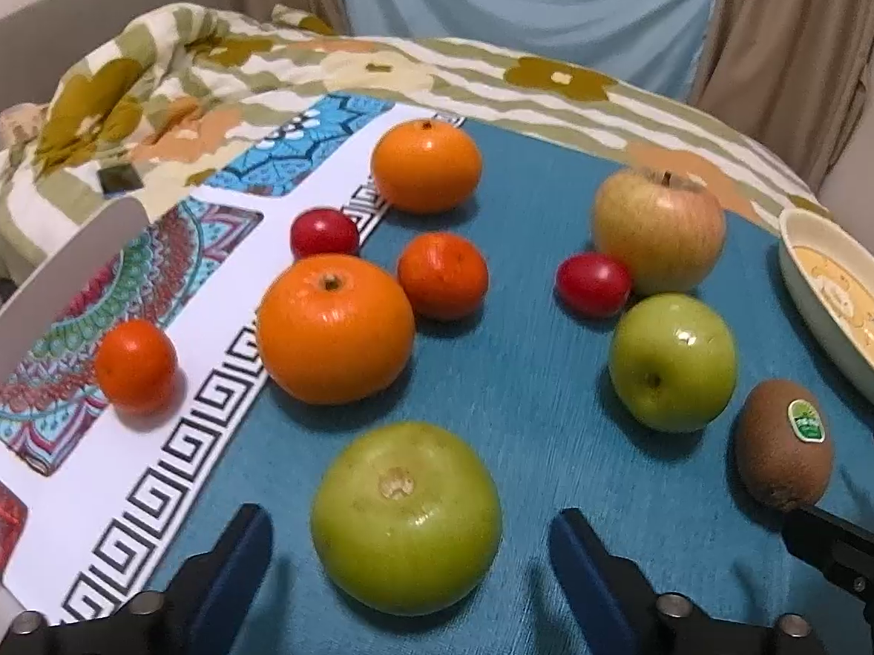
Prompt: How wide is the large green apple at (407, 518), so I know how far to open the claw? I need it in centimetres. Number only.
Response: 4.9

Prompt: The flowered blanket at (266, 64) is how far from the patterned white tray at (102, 299)? I need it in centimetres. Number only.
Response: 97.8

Prompt: Now determine: the large green apple at (407, 518) or the flowered blanket at (266, 64), which is farther from the camera?
Response: flowered blanket

